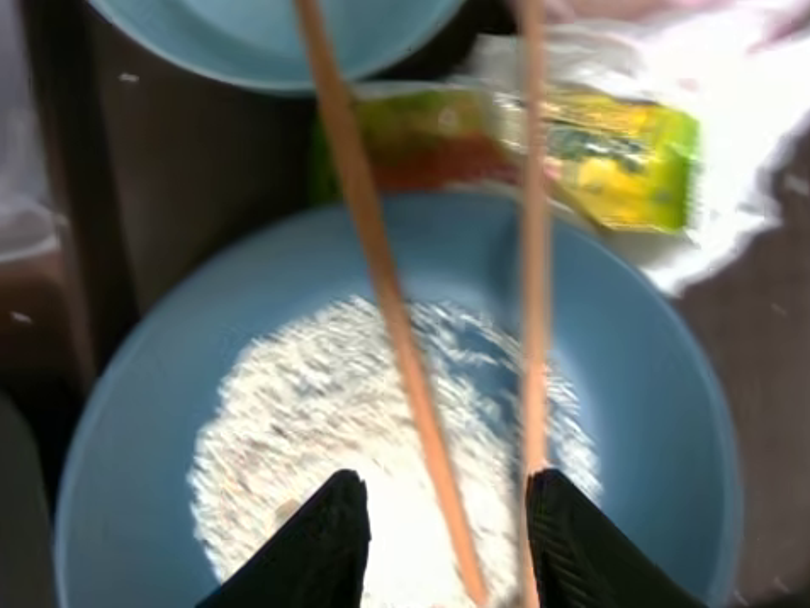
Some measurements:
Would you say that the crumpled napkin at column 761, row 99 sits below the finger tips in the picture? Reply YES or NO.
NO.

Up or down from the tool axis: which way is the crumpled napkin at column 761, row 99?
up

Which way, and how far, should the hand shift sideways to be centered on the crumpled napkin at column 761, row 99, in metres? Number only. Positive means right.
0.107

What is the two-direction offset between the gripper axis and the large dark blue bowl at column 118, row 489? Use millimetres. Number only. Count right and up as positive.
(-94, -47)

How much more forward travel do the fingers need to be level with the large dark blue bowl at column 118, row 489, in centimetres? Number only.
4.9

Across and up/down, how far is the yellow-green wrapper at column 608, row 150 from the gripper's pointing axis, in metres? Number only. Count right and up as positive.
(0.059, 0.036)

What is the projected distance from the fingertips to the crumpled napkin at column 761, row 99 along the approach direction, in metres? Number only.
0.123

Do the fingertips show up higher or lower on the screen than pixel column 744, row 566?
Higher.

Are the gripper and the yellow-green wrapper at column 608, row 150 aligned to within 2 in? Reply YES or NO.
NO.

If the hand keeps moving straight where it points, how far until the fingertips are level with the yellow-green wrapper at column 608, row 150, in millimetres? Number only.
126

